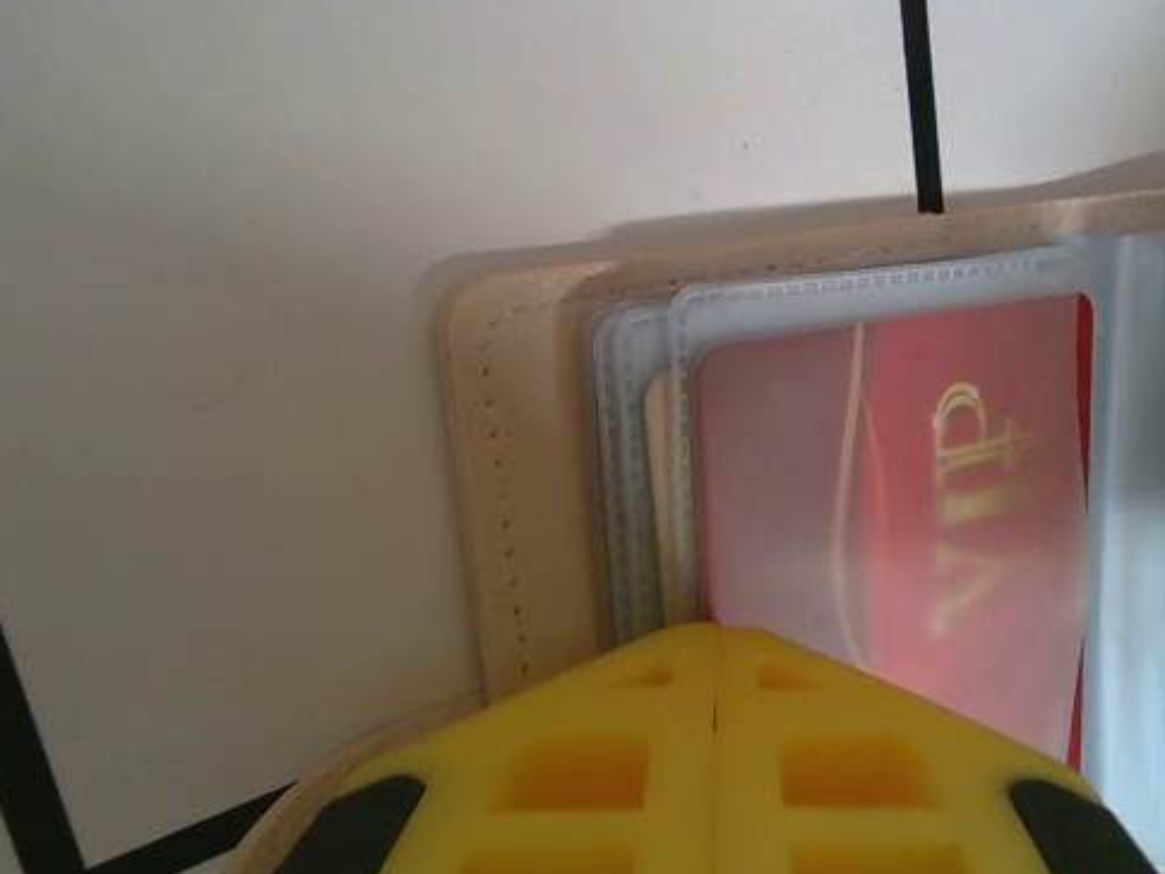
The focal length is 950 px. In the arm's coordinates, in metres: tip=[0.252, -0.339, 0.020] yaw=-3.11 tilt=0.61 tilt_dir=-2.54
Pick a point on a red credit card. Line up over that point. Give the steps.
Red credit card: at (889, 467)
Going straight down, the gripper lands at: (663, 629)
Error right in the image ≈ 0.021 m
Error up in the image ≈ 0.018 m
Image right, in the arm's axes = (cos(yaw), sin(yaw)) = (cos(-3.11), sin(-3.11)) = (-1.000, -0.032)
Image up, in the arm's axes = (-sin(yaw), cos(yaw)) = (0.032, -1.000)
Move = error right × image right + error up × image up = 0.021 × (-1.000, -0.032) + 0.018 × (0.032, -1.000) = (-0.020, -0.019) m
New position = tip + move = (0.252, -0.339) + (-0.020, -0.019) = (0.232, -0.358) m
Distance to move = √((-0.020)² + (-0.019)²) = 0.028 m
Lined up to begin with (within 0.02 m)? 0.028 ≥ 0.02, so no
